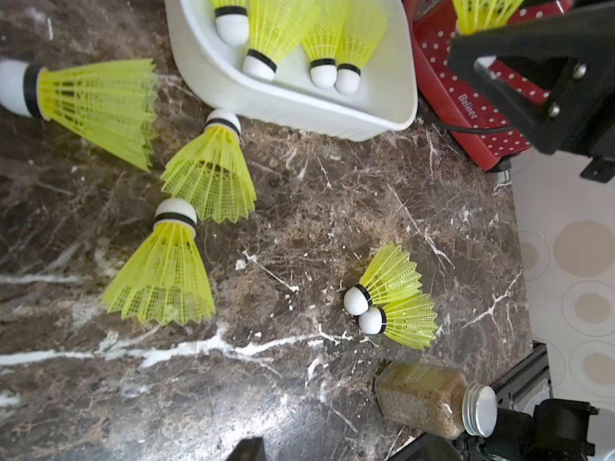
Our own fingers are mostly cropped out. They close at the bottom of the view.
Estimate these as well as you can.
how much to nudge the hand left or right for the jar at (x=431, y=406)
Use cm. 8.4 to the right
What's the remaining forward stroke to the jar at (x=431, y=406) (cm)? Leave out the unit. 16.0
